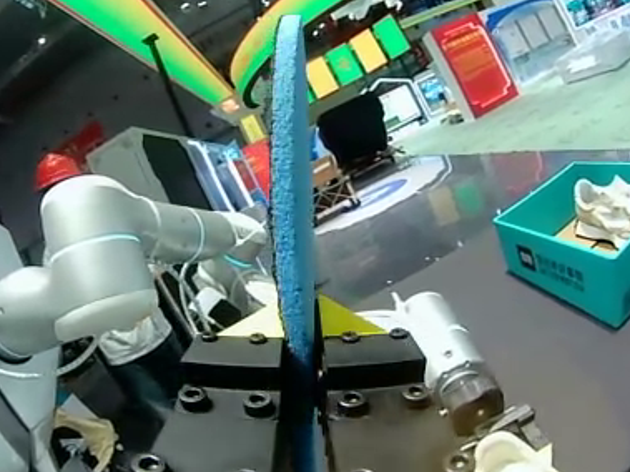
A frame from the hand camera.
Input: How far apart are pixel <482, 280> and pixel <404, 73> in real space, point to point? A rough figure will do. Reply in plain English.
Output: My estimate is 26 ft.
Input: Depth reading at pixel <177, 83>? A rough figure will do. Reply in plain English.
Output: About 24 ft from the camera.
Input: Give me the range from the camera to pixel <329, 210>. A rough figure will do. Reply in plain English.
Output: 21 ft, roughly.
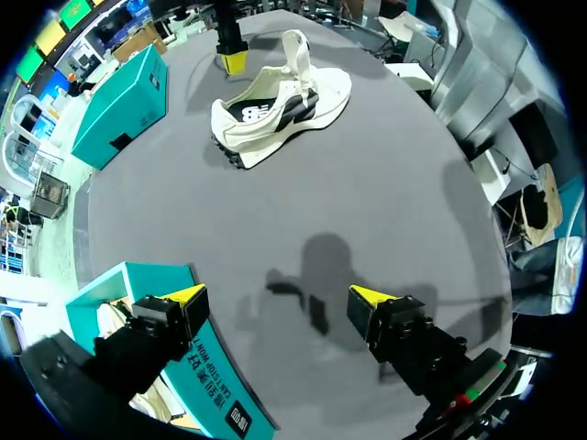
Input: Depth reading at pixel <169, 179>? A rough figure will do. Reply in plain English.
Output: About 1 ft from the camera.
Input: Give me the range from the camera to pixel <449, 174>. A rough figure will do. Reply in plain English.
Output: 1 ft, roughly.
